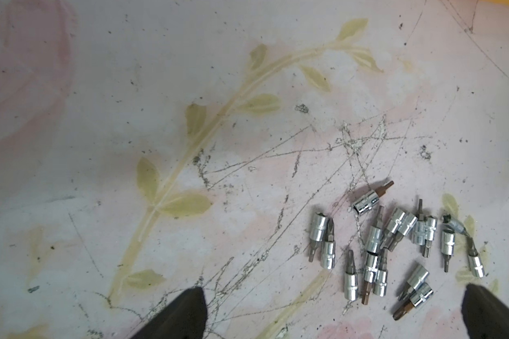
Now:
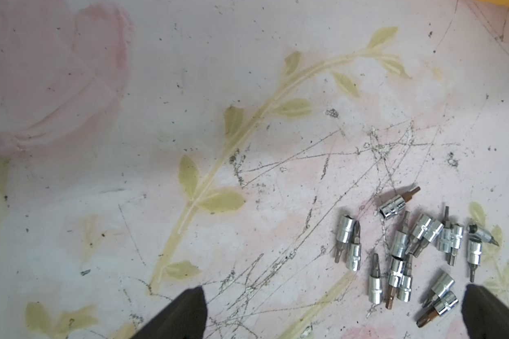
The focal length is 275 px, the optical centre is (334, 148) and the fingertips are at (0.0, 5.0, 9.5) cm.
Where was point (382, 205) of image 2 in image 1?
[355, 201]
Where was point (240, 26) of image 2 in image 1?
[199, 17]
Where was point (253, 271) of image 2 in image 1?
[223, 276]
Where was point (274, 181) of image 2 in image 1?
[242, 181]
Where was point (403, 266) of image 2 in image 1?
[378, 261]
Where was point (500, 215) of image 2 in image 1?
[472, 205]
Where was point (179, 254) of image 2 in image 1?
[141, 262]
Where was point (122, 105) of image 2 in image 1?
[68, 105]
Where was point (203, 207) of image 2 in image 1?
[166, 212]
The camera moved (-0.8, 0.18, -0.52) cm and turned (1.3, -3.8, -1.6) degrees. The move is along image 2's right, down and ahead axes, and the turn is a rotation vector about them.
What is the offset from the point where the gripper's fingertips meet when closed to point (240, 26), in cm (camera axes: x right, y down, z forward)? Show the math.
Match in image 1: (199, 17)
Lens distortion: small
With the camera's turn undone = (199, 17) rotated by (-1.3, 3.8, 1.6) degrees = (226, 25)
Disparity in x = 226 − 240 = -14 px
Pixels from centre = 226 − 334 = -108 px
Depth = (focal length × move right − pixels from centre × move ahead) / disparity = (275 × (-0.8) − (-108) × (-0.52)) / (-14) = (-220 − 56.16) / (-14) = -276.16 / (-14) = 19.7 cm
Right of the camera ≈ -6.7 cm
Down from the camera ≈ -8.2 cm
From the fingertips = (right, down, depth) − fingertips = (-6.7, -8.2, 19.7) − (0.0, 5.0, 9.5) = (-6.7, -13.2, 10.2) cm
Between the fingers? no
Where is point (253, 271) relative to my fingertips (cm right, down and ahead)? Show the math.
Match in image 1: (223, 276)
Lens distortion: small
With the camera's turn undone = (223, 276) rotated by (-1.3, 3.8, 1.6) degrees = (239, 278)
Disparity in x = 239 − 253 = -14 px
Pixels from centre = 239 − 334 = -95 px
Depth = (focal length × move right − pixels from centre × move ahead) / disparity = (275 × (-0.8) − (-95) × (-0.52)) / (-14) = (-220 − 49.4) / (-14) = -269.4 / (-14) = 19.2 cm
Right of the camera ≈ -5.6 cm
Down from the camera ≈ 8.1 cm
From the fingertips = (right, down, depth) − fingertips = (-5.6, 8.1, 19.2) − (0.0, 5.0, 9.5) = (-5.6, 3.1, 9.7) cm
Between the fingers? no
